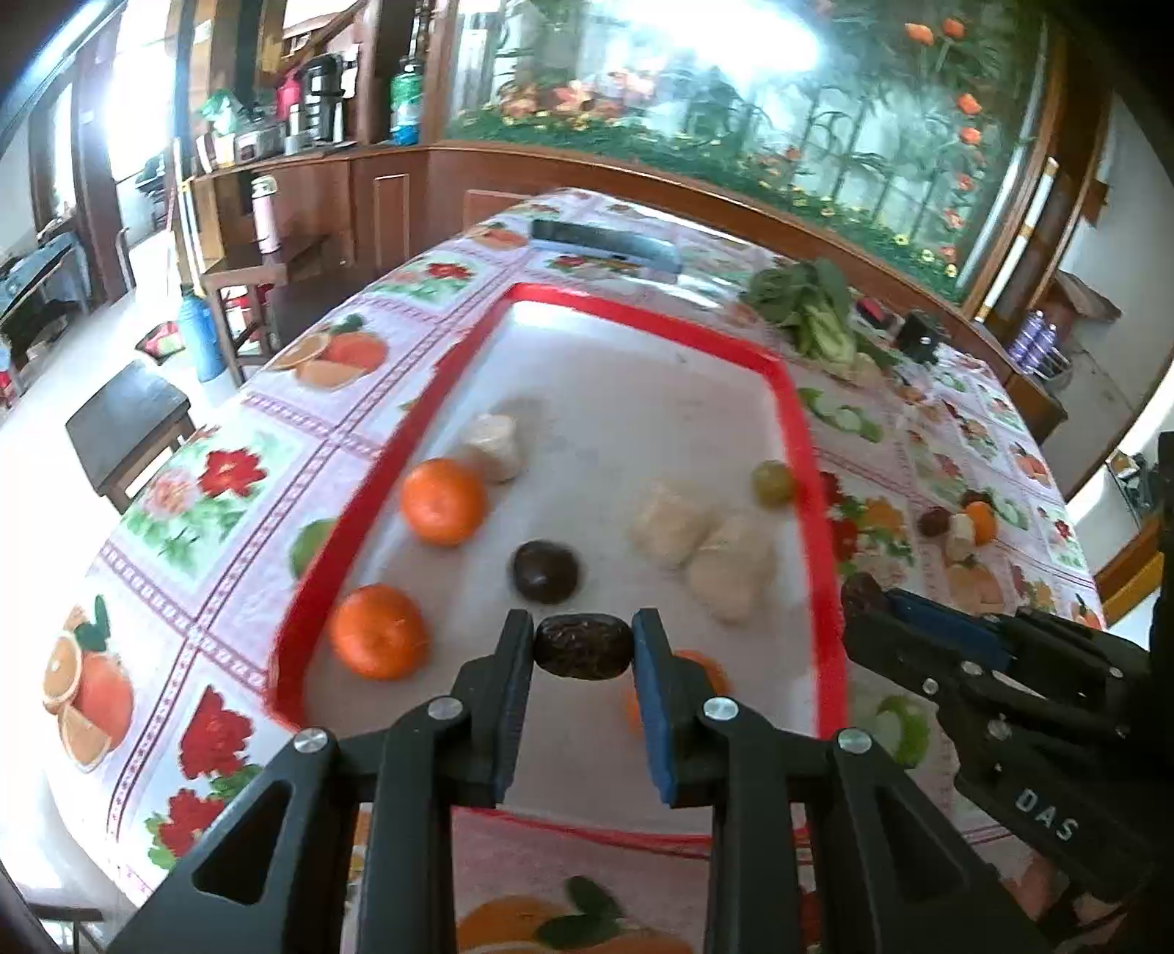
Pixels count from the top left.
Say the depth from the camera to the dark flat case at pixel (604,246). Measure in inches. 16.2 in
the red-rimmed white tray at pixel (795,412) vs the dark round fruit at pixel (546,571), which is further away the red-rimmed white tray
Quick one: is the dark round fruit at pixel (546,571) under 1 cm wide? no
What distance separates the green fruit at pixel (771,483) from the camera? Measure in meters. 0.225 m
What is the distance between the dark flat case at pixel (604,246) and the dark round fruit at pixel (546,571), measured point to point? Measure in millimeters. 383 mm
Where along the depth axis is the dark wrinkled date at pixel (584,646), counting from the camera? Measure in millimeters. 114 mm
